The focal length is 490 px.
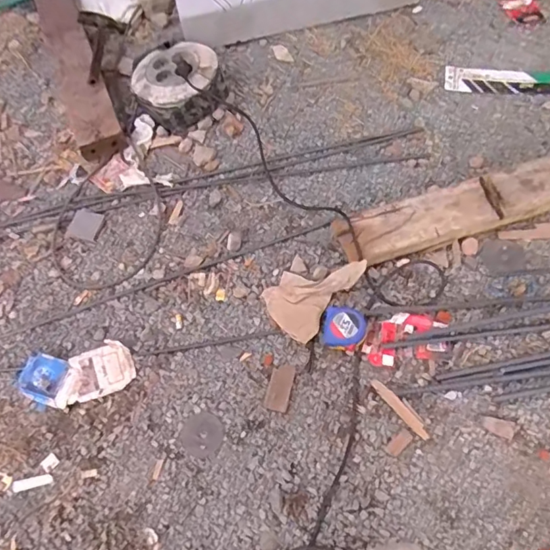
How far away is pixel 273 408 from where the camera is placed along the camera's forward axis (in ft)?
2.572

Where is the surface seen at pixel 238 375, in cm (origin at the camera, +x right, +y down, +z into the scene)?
(-6.1, 16.8, 81.7)

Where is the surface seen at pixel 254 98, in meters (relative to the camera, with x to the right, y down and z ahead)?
(-0.047, -0.412, 1.151)

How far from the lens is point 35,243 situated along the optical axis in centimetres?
97.2

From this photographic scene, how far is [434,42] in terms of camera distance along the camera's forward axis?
1.171 meters

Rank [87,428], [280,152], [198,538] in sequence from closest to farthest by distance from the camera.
[198,538], [87,428], [280,152]

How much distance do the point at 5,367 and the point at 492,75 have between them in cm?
115.9

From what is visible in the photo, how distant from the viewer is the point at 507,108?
1053mm

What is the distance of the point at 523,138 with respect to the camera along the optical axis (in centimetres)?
101.4

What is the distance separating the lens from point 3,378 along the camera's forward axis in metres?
0.829

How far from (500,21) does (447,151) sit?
0.436 metres

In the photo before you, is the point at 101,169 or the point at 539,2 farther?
the point at 539,2

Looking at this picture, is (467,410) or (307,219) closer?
(467,410)

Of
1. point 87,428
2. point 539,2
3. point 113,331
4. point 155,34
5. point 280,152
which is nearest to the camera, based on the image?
point 87,428

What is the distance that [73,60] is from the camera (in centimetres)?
119.0

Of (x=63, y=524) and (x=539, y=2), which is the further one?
(x=539, y=2)

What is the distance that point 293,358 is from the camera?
824mm

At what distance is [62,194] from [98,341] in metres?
0.358

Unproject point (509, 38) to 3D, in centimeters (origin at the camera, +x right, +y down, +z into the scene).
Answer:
(54.9, -55.4, 115.4)

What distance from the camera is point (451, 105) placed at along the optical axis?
3.502 feet

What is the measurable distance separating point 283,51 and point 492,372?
0.893m

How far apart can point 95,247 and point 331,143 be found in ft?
1.745

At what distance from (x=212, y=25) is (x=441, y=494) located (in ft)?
3.669
